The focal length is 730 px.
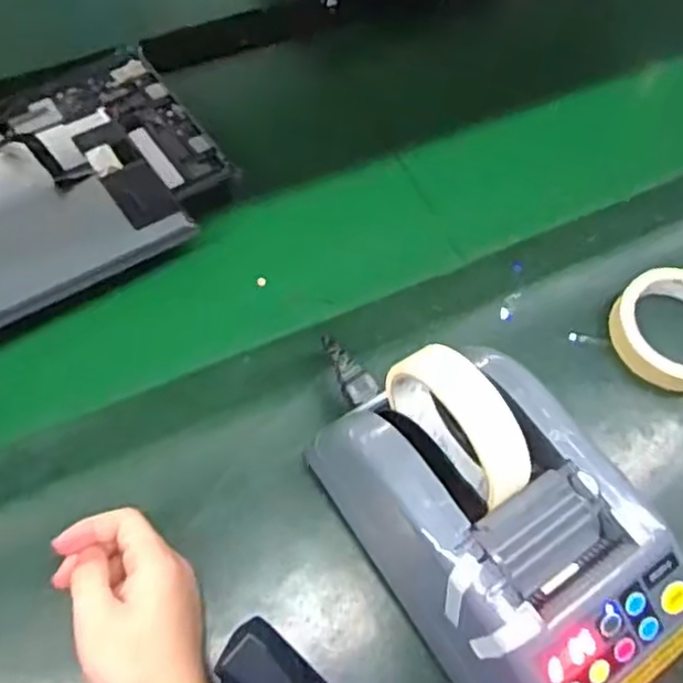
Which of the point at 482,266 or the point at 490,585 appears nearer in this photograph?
the point at 490,585

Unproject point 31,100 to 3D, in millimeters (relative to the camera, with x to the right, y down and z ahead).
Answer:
(-261, -202, 612)

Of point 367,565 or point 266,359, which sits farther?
point 266,359

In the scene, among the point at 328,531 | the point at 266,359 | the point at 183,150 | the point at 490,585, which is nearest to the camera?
the point at 490,585

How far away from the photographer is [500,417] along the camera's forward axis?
366mm

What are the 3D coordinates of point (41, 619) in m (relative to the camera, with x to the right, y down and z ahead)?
(-0.189, 0.175, 0.463)

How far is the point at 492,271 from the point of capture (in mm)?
588

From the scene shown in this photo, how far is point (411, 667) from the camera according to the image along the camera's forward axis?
1.515 ft

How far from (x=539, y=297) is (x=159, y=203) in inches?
12.14

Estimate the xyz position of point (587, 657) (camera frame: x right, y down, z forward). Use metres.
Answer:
(0.116, 0.149, 0.346)

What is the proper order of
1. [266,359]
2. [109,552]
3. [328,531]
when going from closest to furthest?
[109,552] → [328,531] → [266,359]

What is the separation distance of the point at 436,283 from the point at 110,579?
1.052ft

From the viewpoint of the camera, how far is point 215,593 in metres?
0.48

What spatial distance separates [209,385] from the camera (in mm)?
537

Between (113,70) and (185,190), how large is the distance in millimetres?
155

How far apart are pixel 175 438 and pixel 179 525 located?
0.06 meters

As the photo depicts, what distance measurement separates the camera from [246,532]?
0.50 m

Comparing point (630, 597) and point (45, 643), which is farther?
point (45, 643)

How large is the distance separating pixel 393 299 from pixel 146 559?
0.27 meters

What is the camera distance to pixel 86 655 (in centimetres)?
39.2

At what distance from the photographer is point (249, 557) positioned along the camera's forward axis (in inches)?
19.36

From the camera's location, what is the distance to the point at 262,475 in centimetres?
51.5

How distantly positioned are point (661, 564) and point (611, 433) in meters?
0.20
